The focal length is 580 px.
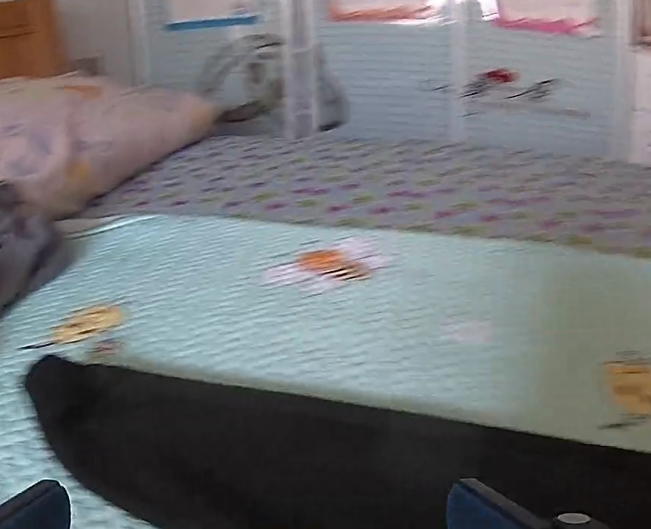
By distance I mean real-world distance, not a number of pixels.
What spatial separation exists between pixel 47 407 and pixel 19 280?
0.314m

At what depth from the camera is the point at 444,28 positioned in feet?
7.259

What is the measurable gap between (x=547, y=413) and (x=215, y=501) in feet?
0.942

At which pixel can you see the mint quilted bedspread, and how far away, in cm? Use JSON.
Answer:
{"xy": [330, 313], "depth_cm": 64.2}

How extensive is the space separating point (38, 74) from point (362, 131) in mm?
1338

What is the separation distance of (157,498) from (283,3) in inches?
90.21

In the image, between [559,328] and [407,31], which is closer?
[559,328]

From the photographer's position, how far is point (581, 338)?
0.583 metres

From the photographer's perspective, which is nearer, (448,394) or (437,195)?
(448,394)

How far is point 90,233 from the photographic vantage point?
2.991ft

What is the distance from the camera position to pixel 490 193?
1106mm

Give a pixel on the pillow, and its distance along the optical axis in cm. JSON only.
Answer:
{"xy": [64, 133], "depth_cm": 106.2}

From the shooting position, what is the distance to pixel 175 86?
2.505 m

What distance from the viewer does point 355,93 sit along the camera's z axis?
94.51 inches

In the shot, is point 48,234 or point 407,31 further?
point 407,31

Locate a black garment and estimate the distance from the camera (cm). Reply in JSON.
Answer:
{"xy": [410, 453], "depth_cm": 41.4}

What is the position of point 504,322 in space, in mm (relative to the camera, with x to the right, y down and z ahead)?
(196, 59, 618)

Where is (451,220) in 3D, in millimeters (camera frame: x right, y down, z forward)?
(209, -75, 956)

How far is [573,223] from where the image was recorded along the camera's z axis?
3.114ft

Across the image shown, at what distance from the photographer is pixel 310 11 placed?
230.0cm
